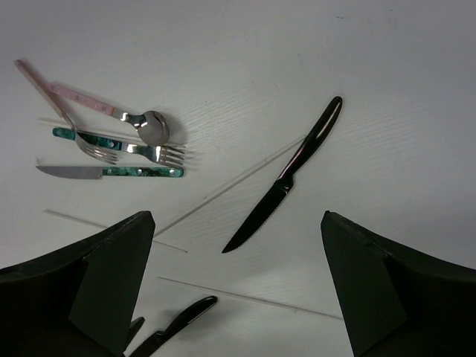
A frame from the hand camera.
Operator: Could you work out how far sideways the hand has to go to line up with the green-marbled knife located at (83, 172)?
Robot: 210 millimetres to the left, more or less.
Operator: Should the end effector go left or right so it's aligned with the glossy black knife located at (281, 187)?
Robot: The glossy black knife located at (281, 187)? right.
Operator: How far away does the glossy black knife located at (281, 187) sit from the point where this was shot?
Robot: Roughly 324 millimetres from the viewpoint.
Operator: Advance the TCP 70 millimetres along its approach direction: would it remain short of the green-marbled knife located at (83, 172)? True or false?
Robot: True
